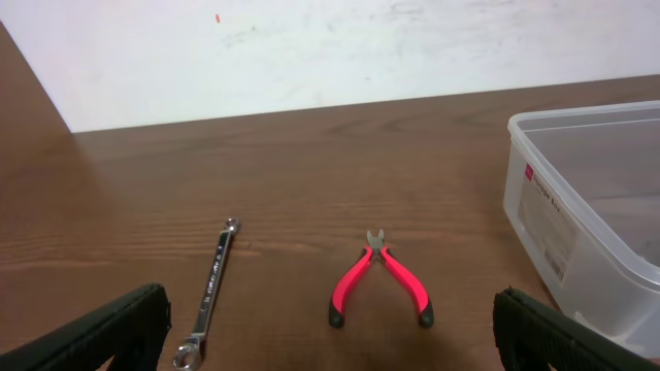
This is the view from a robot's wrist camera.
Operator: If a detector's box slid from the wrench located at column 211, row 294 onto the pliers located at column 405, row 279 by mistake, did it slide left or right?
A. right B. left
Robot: A. right
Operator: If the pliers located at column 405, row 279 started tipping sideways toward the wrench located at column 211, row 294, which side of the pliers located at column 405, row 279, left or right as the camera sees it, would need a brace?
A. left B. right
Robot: A. left
